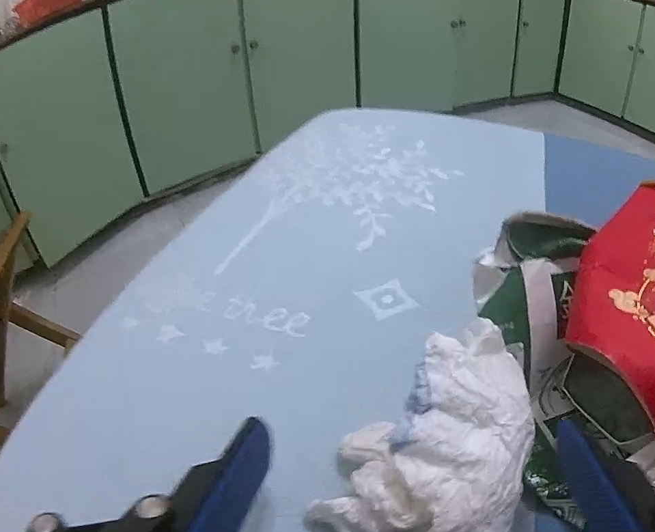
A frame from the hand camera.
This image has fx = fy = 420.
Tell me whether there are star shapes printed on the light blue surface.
Yes, there are.
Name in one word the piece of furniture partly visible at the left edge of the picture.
Chair
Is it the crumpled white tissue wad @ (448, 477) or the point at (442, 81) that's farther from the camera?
point at (442, 81)
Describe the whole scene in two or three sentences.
A light blue table with a white tree and star pattern holds a crumpled white wad, with a red item and a green and white crumpled item to its right. Pale green cupboards line the background above a grey floor, and part of a wooden chair shows on the left. Dark blue-tipped gripper fingers reach in from the bottom of the view.
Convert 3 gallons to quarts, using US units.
3 US gallons is equal to 12 quarts.
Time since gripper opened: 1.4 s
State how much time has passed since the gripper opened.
It has been 1.4 s since the gripper opened.
